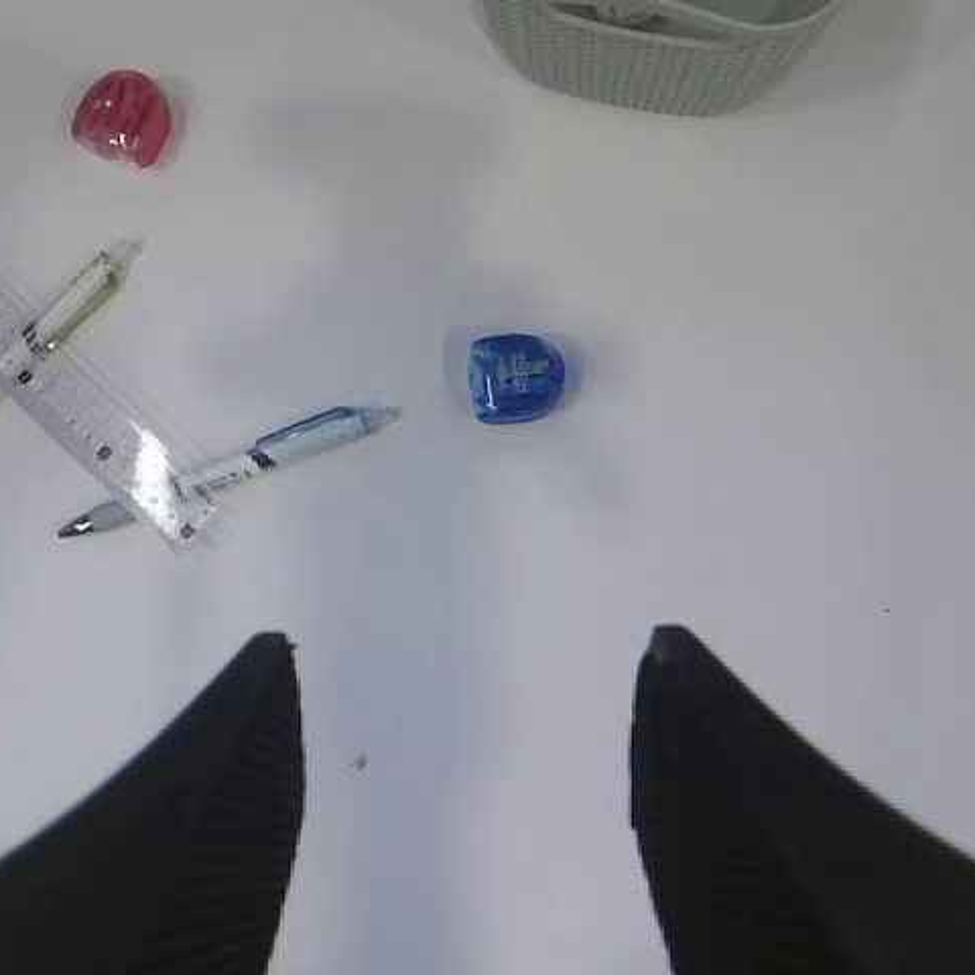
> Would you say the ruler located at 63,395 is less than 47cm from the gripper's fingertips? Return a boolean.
true
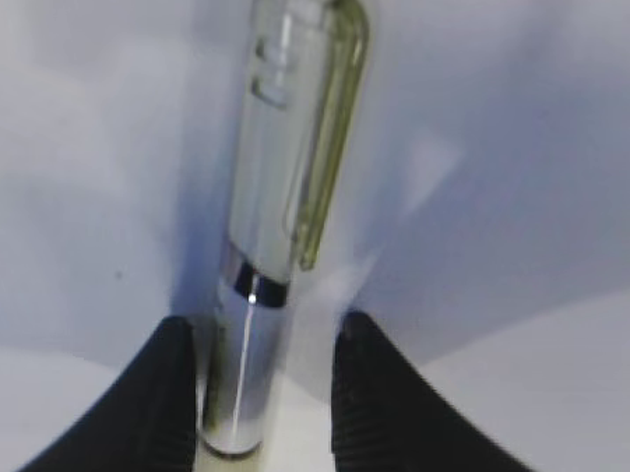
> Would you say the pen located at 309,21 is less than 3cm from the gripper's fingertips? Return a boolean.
false
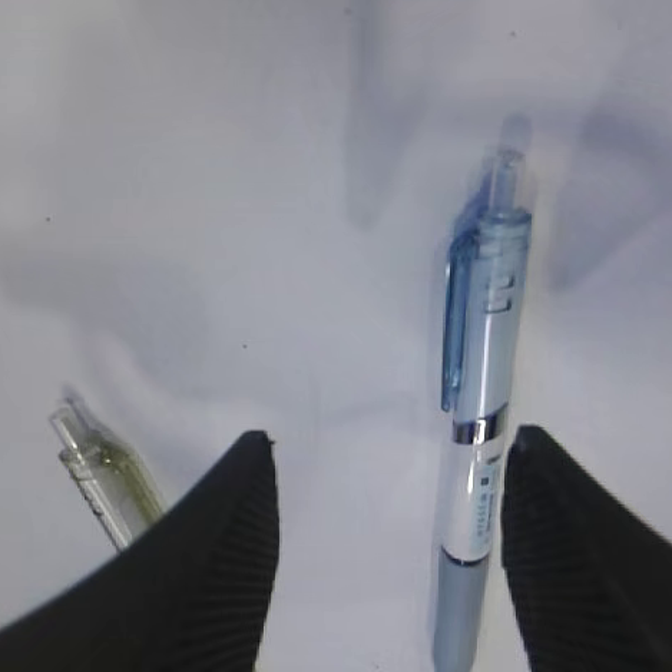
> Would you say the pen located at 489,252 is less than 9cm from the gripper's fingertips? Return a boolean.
true
